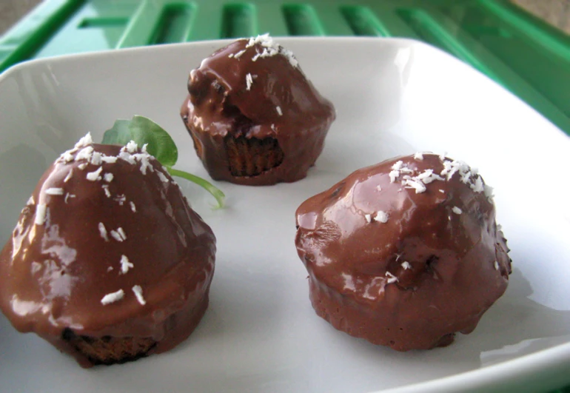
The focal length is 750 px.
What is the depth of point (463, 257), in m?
0.178
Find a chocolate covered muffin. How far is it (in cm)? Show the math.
Location: (403, 252)
Endpoints: (300, 257), (505, 246)
Apparent span = sqrt((505 - 300)^2 + (257 - 246)^2) = 205 px
Real span ≈ 5.0 cm
Distance from the camera = focal length * real span / apparent span = 750 * 5.0 / 205 = 18.3 cm
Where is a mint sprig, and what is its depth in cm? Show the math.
Location: (156, 147)
Endpoints: (116, 121), (224, 196)
Apparent span = sqrt((224 - 116)^2 + (196 - 121)^2) = 131 px
Real span ≈ 4.1 cm
Distance from the camera = focal length * real span / apparent span = 750 * 4.1 / 131 = 23.5 cm
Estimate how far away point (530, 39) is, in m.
0.346
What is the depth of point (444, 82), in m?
0.268
